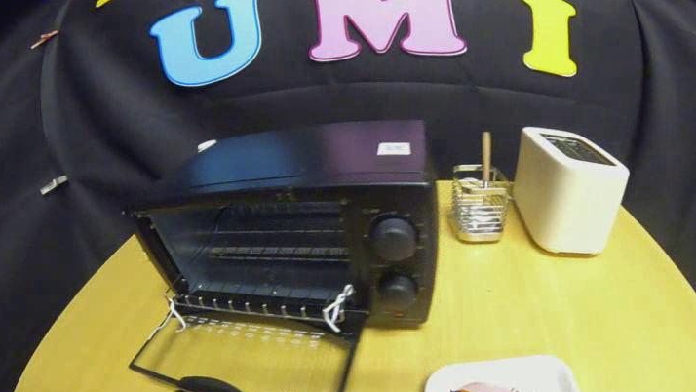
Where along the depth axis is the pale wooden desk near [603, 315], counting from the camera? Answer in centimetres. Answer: approx. 27 cm
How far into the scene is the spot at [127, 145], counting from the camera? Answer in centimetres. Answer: approx. 77 cm
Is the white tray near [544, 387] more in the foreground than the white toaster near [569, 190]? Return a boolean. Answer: true
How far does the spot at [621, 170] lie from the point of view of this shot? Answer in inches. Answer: approx. 13 in
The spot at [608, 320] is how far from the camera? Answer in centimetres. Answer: approx. 26 cm
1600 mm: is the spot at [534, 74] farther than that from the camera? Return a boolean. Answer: false
